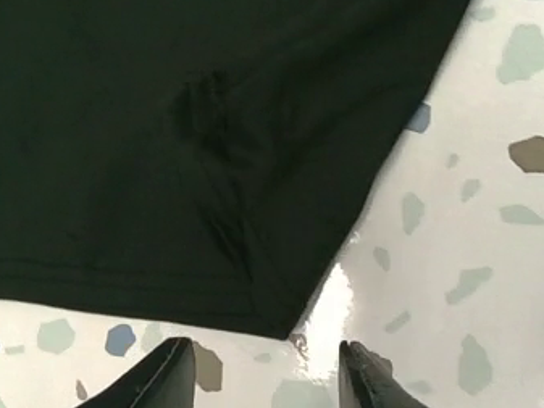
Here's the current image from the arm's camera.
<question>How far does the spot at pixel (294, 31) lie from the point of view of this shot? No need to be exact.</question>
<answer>9 inches</answer>
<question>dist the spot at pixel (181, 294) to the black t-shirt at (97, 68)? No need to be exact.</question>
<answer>4 inches</answer>
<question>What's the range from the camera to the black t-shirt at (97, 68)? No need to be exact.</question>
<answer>10 inches</answer>
